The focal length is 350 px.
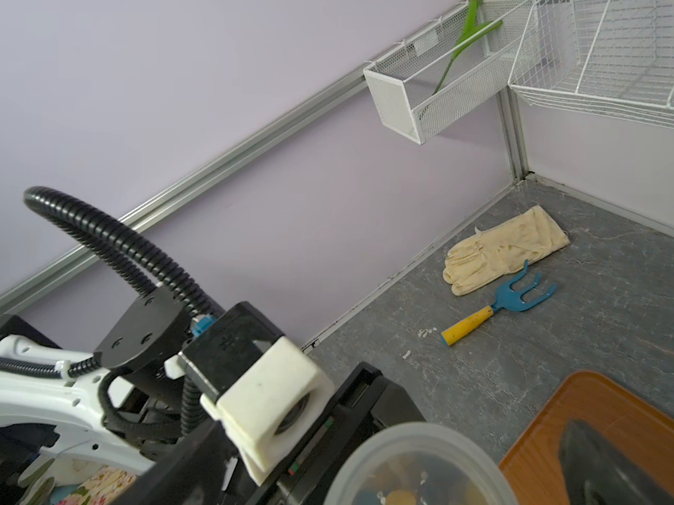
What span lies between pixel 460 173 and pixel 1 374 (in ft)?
2.493

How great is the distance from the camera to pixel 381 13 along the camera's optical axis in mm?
596

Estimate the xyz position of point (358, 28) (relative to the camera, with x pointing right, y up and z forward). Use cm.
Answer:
(4.1, 36.3, 59.5)

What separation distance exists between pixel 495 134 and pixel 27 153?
82.8 cm

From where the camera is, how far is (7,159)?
0.538 m

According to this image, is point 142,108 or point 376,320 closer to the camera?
point 142,108

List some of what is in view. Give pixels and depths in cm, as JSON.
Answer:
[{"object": "blue rake", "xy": [499, 301], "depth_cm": 59.3}]

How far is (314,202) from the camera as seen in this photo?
2.262ft

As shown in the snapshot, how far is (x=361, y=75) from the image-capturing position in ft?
2.000

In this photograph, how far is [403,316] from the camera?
695mm

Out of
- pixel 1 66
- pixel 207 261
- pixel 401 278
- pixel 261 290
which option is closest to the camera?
pixel 1 66

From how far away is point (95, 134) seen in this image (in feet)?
1.815

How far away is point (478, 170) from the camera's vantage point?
30.90 inches

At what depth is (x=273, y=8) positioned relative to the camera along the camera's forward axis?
55.2cm

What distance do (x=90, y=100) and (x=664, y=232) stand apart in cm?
91.8

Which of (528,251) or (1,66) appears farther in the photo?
(528,251)

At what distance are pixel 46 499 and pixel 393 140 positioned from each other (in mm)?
983

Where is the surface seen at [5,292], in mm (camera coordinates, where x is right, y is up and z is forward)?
(-475, -54, 592)
